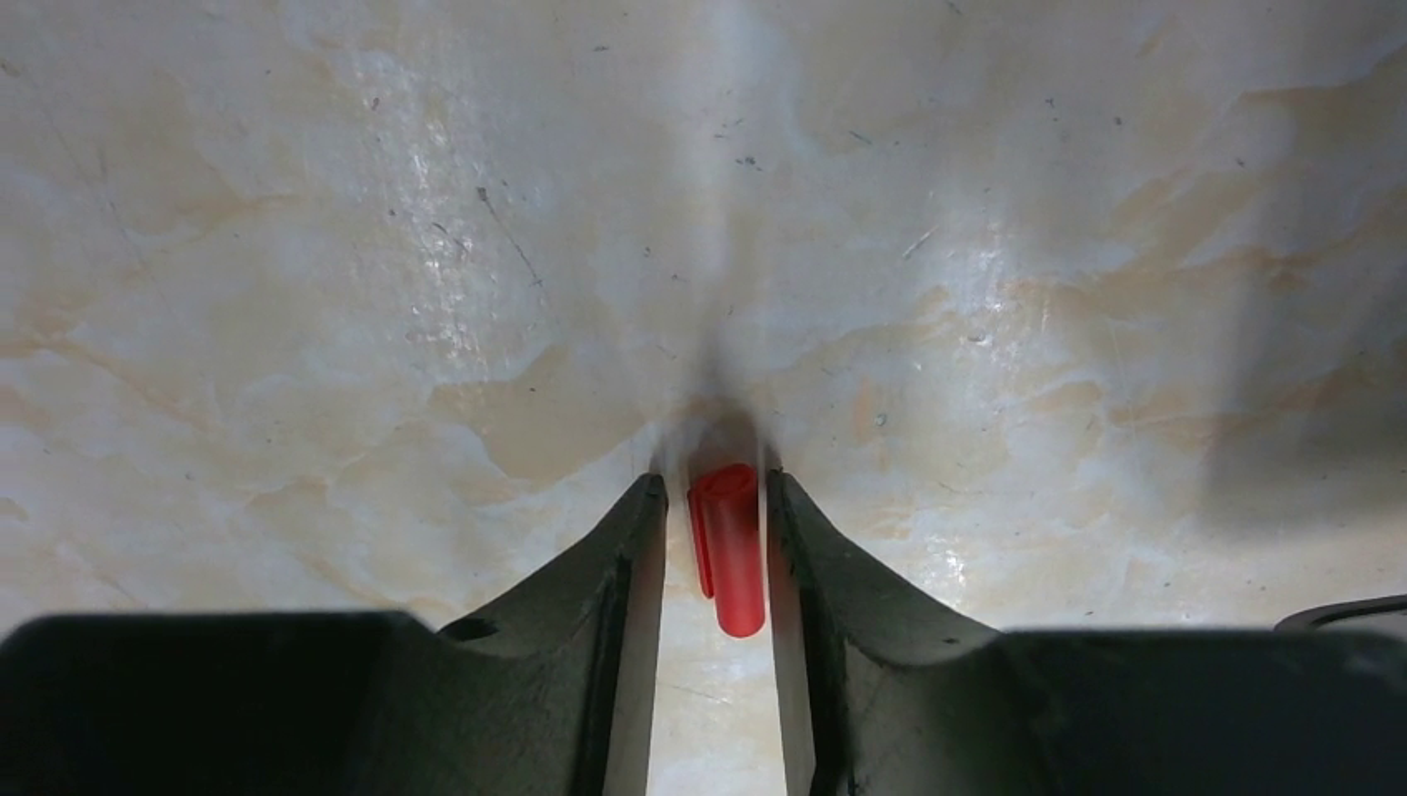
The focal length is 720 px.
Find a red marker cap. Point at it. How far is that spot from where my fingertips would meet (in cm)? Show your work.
Where the fingertips would meet: at (715, 491), depth: about 14.9 cm
Red marker cap: at (732, 556), depth: about 15.2 cm
Forward = object depth - fingertip depth = 15.2 - 14.9 = 0.3 cm
Right of the fingertips: about 0.4 cm
Down from the fingertips: about 1.4 cm
Distance = sqrt(forward^2 + right^2 + down^2) = sqrt(0.3^2 + 0.4^2 + 1.4^2) = 1.5 cm
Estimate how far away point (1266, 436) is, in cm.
14.5
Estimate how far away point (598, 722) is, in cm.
8.3
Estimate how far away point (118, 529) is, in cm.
16.1
